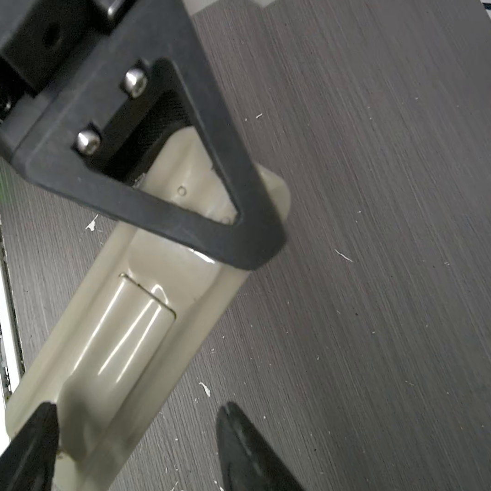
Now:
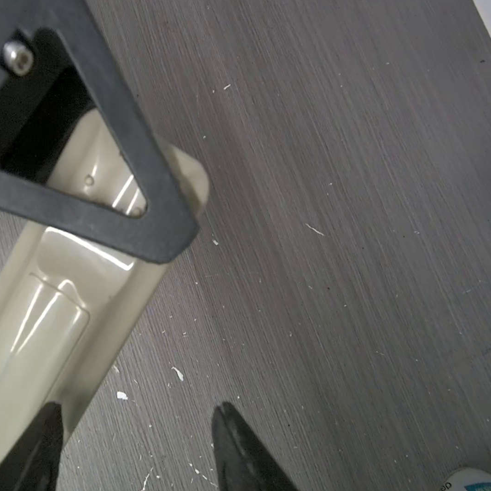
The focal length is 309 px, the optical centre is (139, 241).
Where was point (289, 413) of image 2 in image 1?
[315, 437]
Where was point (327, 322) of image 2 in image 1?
[355, 348]
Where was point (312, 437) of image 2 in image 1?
[339, 464]
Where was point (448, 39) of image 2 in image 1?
[477, 77]
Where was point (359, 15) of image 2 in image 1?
[388, 53]
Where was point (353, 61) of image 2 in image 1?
[382, 96]
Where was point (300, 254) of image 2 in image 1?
[328, 278]
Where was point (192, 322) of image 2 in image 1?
[220, 339]
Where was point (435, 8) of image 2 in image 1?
[464, 47]
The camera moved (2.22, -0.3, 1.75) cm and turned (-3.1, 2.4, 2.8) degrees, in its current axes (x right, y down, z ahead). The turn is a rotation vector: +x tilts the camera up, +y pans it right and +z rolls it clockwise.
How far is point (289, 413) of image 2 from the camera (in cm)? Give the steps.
Match in image 1: (315, 437)
Lens distortion: small, but non-square pixels can throw off triangulation
Depth by eye ~ 31.8 cm
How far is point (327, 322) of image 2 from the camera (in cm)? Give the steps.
Match in image 1: (355, 348)
Lens distortion: small, but non-square pixels can throw off triangulation
Depth by eye ~ 33.5 cm
